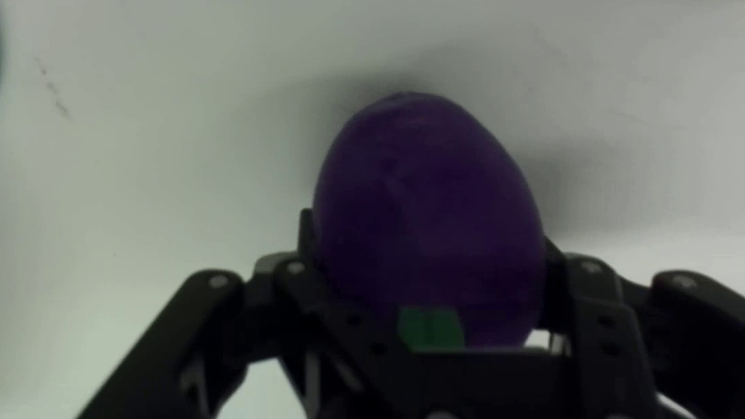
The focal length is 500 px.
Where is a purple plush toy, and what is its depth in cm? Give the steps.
Location: (426, 200)
Opposite edges: (312, 221), (539, 221)
Size in pixels = 539 − 312 = 227 px
Real size ≈ 6.0 cm
Distance = focal length × real size ÷ size in pixels = 500 × 6.0 ÷ 227 = 13.2 cm
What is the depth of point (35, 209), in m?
0.218
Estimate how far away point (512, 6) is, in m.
0.152
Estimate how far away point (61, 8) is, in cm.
18.6
